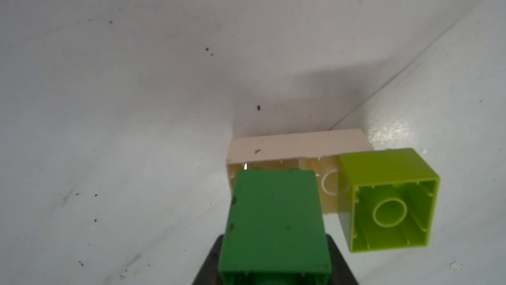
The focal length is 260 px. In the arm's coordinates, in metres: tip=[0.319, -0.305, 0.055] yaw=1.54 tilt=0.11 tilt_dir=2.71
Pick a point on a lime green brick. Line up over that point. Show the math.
Lime green brick: at (388, 181)
Spot straight below the gripper: (276, 250)
Error right in the picture: about 0.041 m
Error up in the picture: about 0.022 m
Picture right, in the arm's axes = (cos(yaw), sin(yaw)) = (cos(1.54), sin(1.54)) = (0.031, 1.000)
Picture up, in the arm's axes = (-sin(yaw), cos(yaw)) = (-1.000, 0.031)
Move = error right * picture right + error up * picture up = 0.041 * (0.031, 1.000) + 0.022 * (-1.000, 0.031) = (-0.021, 0.042) m
Goal = tip + move = (0.319, -0.305) + (-0.021, 0.042) = (0.298, -0.263) m
Length of the move = sqrt((-0.021)^2 + 0.042^2) = 0.047 m
Lined up to begin with (within 0.02 m)? 0.047 >= 0.02, so no
